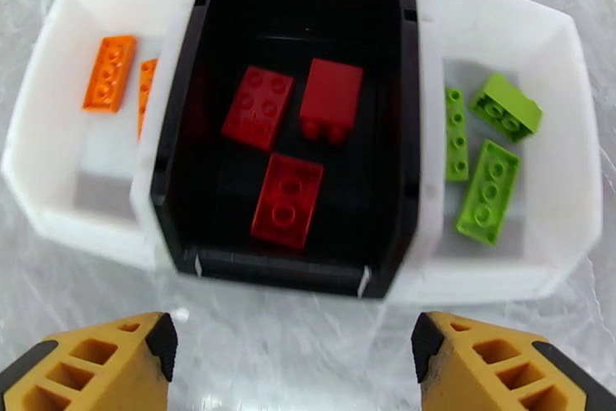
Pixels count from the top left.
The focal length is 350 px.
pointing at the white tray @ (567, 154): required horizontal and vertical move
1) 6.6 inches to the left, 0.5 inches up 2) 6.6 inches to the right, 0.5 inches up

2

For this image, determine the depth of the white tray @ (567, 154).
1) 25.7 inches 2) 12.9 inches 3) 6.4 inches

3

